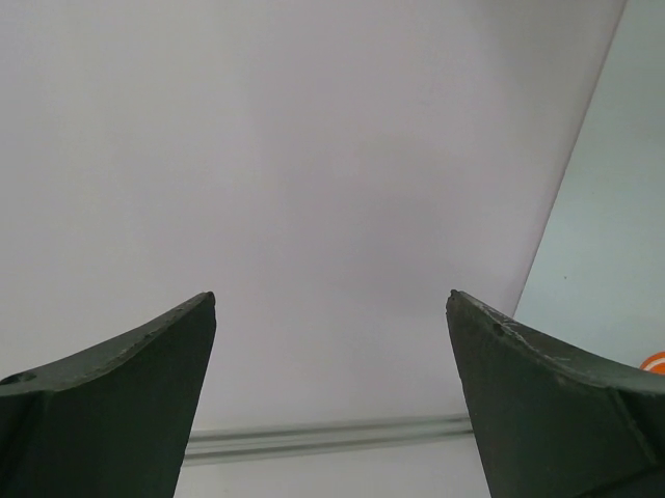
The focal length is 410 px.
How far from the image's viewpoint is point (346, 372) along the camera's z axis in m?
0.597

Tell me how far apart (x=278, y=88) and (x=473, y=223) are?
0.325m

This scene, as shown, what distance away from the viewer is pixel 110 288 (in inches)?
17.84

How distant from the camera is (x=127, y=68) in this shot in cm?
39.0

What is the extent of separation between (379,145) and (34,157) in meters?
0.364

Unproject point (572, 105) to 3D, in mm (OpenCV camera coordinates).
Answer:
(335, -209, 570)

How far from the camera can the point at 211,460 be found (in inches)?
21.36

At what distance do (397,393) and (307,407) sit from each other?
0.149 meters

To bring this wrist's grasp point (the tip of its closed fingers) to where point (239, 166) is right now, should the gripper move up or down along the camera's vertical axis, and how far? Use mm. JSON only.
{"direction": "up", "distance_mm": 114}

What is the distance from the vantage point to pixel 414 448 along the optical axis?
647 mm

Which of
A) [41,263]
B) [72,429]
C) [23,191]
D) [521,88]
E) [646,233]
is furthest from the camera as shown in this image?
[521,88]

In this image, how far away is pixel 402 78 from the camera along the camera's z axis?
1.573 feet

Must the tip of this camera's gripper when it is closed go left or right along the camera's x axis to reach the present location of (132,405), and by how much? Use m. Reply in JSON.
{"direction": "left", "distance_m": 0.043}

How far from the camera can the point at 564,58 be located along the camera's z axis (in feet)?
1.779

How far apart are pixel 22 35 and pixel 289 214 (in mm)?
297

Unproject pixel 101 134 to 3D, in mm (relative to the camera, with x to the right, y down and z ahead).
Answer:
(-234, -118, 401)

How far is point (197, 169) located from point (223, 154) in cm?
3.3

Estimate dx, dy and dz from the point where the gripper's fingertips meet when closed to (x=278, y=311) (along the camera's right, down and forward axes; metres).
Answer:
(-0.072, 0.060, 0.379)

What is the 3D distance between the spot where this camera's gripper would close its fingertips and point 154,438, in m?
0.072

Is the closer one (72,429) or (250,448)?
(72,429)

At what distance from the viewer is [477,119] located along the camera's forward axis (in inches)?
20.81

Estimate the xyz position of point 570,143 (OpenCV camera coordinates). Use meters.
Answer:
(0.345, -0.160, 0.591)

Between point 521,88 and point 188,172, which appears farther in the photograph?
point 521,88

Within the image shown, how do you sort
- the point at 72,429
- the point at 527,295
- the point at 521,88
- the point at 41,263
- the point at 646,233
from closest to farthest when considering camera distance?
the point at 72,429 < the point at 41,263 < the point at 646,233 < the point at 521,88 < the point at 527,295

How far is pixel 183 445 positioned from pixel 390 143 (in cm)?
44.4

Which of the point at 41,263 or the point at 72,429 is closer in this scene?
the point at 72,429

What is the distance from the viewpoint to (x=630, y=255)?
50.2 centimetres
